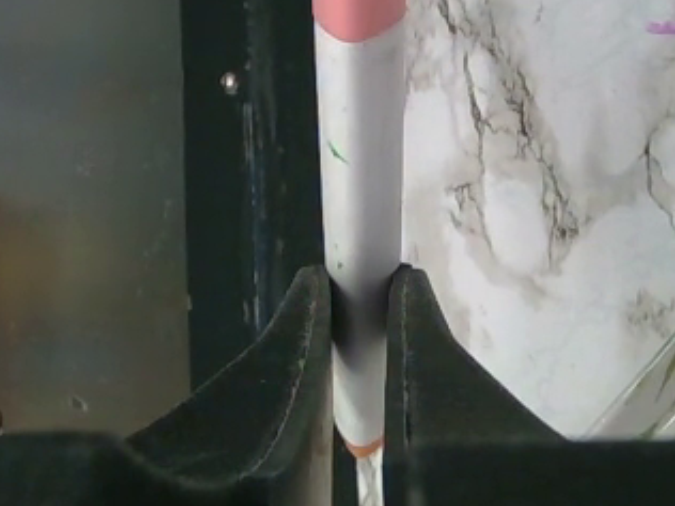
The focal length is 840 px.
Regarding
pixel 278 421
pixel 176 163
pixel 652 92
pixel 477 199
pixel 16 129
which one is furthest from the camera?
pixel 16 129

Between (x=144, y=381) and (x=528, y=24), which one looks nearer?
(x=528, y=24)

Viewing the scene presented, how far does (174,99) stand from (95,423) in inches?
8.10

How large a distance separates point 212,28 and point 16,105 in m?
0.270

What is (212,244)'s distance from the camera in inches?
17.38

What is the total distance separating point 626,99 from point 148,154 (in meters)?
0.308

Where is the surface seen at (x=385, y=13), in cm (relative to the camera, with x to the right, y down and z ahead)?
(0.6, -3.1, 10.8)

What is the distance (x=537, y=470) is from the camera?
34 mm

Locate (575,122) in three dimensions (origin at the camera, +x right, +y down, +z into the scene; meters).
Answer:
(0.081, -0.045, 0.279)

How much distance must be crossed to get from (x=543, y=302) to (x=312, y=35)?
174mm

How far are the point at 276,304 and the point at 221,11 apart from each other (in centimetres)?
16.1

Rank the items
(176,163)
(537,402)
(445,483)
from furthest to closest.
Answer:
(176,163), (537,402), (445,483)

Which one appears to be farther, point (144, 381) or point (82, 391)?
point (82, 391)

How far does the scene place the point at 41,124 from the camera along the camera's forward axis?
2.007 feet

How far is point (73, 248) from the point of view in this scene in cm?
56.4

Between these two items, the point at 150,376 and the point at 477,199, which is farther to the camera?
the point at 150,376

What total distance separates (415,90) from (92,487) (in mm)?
315

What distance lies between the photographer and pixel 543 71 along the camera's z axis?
11.39 inches

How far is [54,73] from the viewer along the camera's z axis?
600 mm

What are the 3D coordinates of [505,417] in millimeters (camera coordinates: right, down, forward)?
(17, 16, 84)

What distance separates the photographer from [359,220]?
128mm

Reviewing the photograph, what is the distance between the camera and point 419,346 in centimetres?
10.6

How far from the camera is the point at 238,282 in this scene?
16.68 inches
